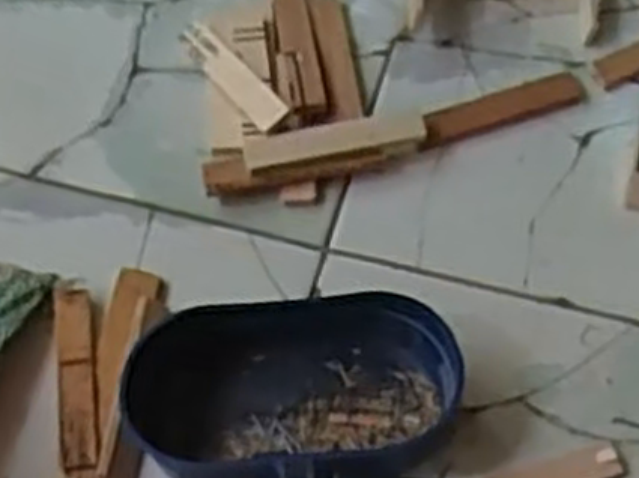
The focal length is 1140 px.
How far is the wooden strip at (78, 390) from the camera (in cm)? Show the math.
Edge pixels: (72, 284), (78, 472)
True size: about 9.6 cm
Size in pixels = sqrt((78 - 72)^2 + (472 - 284)^2) = 188 px
Distance = focal length * true size / size in pixels = 1140 * 9.6 / 188 = 58.2 cm
